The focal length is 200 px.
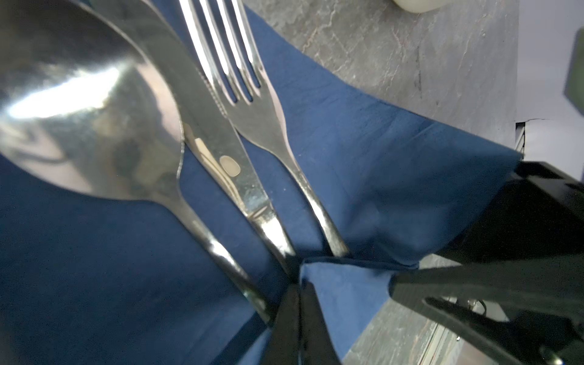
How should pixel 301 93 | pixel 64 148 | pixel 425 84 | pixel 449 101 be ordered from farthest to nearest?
pixel 449 101
pixel 425 84
pixel 301 93
pixel 64 148

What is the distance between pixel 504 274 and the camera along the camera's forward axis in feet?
0.270

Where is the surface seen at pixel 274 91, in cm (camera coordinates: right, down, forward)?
(-0.9, -3.4, 8.5)

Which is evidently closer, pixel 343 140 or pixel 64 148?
pixel 64 148

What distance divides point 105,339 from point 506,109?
0.512 meters

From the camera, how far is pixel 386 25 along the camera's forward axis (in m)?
0.128

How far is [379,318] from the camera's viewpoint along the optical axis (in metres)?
0.157

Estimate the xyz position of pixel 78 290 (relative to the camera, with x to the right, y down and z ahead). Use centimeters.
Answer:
(-6.0, 2.9, 5.6)

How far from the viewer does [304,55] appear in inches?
3.65

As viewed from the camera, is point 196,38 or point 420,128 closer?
point 196,38

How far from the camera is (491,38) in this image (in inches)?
10.03

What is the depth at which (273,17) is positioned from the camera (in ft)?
0.277

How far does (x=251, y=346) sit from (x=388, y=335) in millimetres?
135

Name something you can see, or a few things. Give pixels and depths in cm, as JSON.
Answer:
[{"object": "paper napkin", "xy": [363, 151], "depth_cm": 12.0}]

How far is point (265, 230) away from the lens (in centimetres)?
8.7

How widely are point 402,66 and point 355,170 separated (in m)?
0.083

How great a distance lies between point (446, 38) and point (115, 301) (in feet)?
0.870

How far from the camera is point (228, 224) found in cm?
7.9
